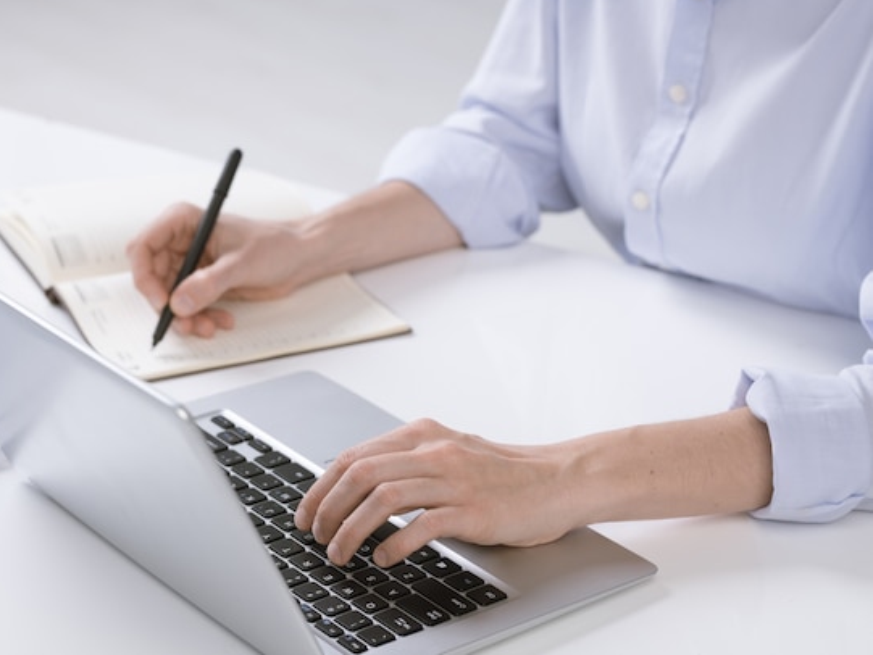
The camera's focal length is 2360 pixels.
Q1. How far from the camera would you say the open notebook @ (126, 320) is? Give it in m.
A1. 1.53 meters

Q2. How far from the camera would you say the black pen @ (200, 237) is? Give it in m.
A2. 1.56 meters

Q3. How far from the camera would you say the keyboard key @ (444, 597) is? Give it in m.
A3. 1.21 meters

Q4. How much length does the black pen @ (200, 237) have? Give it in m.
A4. 0.14 meters

